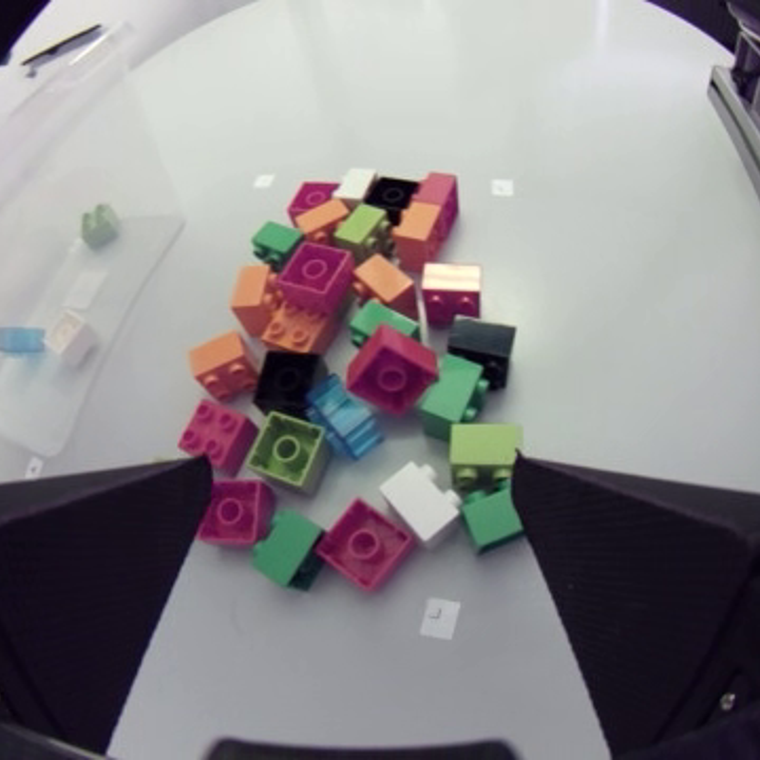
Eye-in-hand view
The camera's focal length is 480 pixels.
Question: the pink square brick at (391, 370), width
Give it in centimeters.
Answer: 3.5

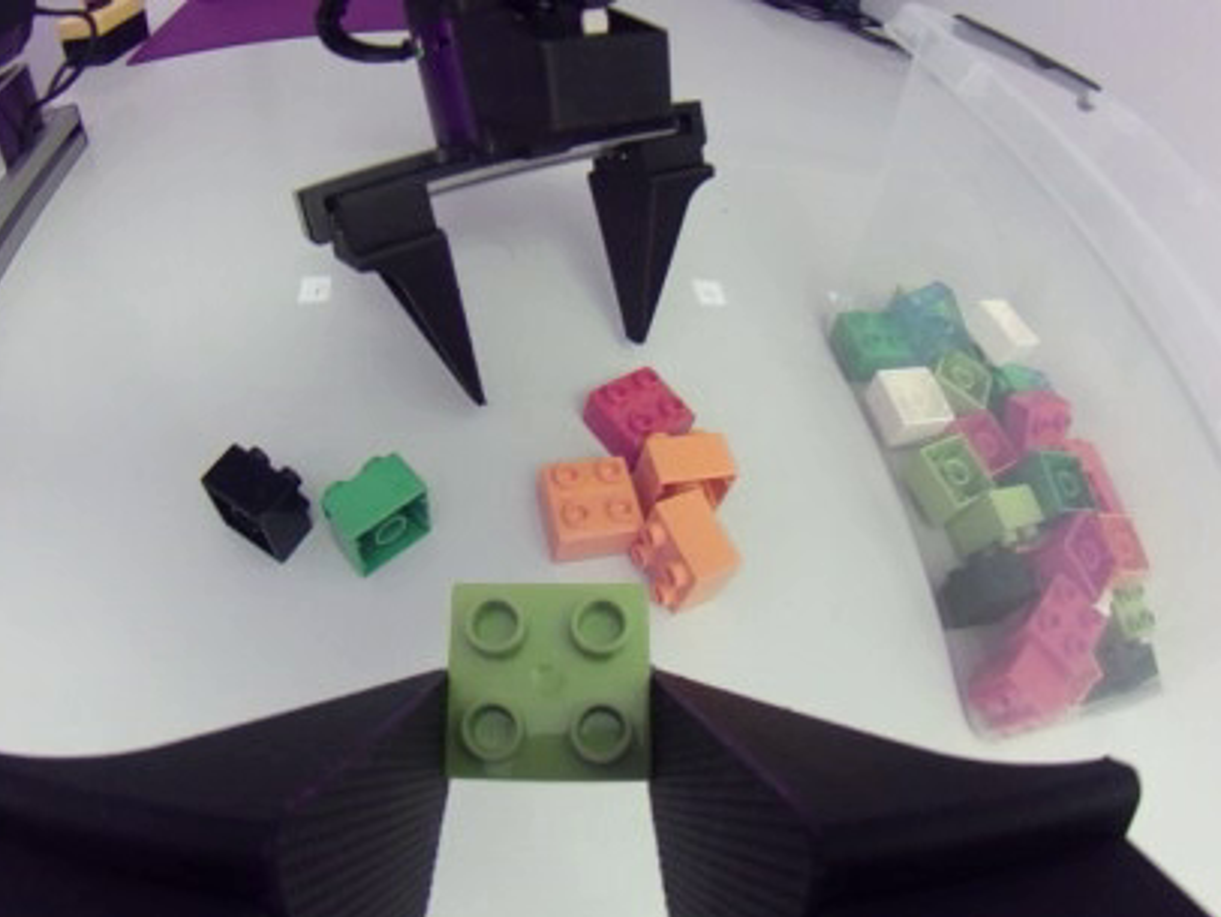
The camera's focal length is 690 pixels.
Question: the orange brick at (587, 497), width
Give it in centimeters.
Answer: 3.4

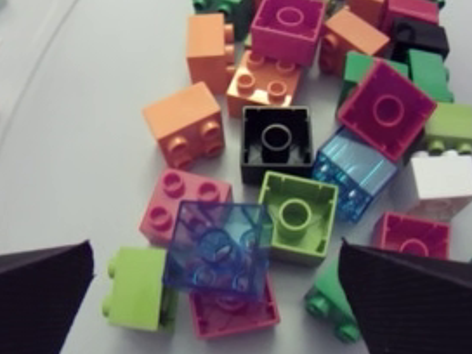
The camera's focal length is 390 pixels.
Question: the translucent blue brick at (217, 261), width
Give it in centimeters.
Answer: 3.5

